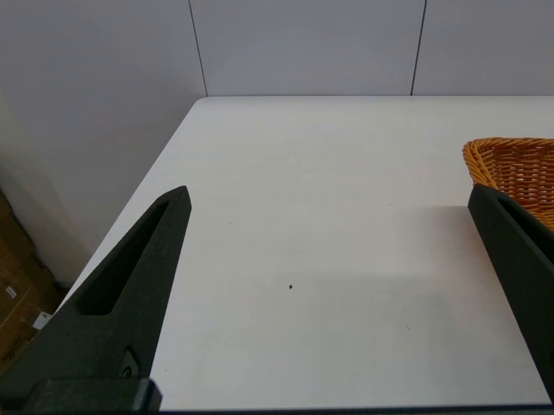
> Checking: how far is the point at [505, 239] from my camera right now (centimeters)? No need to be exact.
Depth: 9 cm.
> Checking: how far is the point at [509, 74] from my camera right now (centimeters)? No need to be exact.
Depth: 67 cm.
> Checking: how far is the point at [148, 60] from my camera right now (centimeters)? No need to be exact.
Depth: 72 cm.
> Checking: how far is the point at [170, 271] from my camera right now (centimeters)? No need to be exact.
Depth: 11 cm.
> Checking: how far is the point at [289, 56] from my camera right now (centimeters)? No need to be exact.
Depth: 69 cm.
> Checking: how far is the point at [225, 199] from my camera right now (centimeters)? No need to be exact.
Depth: 49 cm.
